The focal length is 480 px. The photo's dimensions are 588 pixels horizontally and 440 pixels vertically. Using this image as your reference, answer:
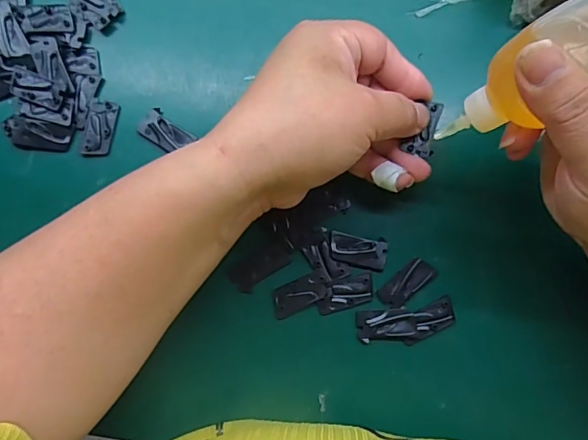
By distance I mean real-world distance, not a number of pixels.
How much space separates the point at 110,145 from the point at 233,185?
0.119 metres

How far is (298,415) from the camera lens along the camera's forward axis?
0.279m

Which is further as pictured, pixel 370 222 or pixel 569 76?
pixel 370 222

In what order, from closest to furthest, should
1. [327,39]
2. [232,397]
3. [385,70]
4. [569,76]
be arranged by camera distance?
[569,76] < [327,39] < [385,70] < [232,397]

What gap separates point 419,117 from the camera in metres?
0.256

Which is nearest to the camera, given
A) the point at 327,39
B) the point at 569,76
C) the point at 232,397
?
the point at 569,76

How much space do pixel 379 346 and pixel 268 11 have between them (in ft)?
0.698

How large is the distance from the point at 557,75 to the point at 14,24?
0.293 meters

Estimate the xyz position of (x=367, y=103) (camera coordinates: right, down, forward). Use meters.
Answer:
(0.034, -0.053, 0.218)

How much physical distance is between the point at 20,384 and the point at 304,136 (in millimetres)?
163

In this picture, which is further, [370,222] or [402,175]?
[370,222]

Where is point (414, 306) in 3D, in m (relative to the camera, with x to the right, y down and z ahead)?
(0.071, 0.050, 0.280)

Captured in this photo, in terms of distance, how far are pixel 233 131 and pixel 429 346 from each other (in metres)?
0.170

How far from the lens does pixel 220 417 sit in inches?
11.06

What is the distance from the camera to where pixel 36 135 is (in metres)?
0.285

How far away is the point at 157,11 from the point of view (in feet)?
0.974

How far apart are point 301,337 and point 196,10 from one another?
21.0cm

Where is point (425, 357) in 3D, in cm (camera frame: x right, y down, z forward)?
(7.7, 8.0, 28.0)

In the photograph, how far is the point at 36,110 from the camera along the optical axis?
286 mm

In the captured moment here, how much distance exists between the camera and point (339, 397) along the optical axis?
0.278 m

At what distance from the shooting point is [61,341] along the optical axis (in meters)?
0.211

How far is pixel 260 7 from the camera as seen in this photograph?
0.294 meters

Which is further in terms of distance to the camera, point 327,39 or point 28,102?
point 28,102
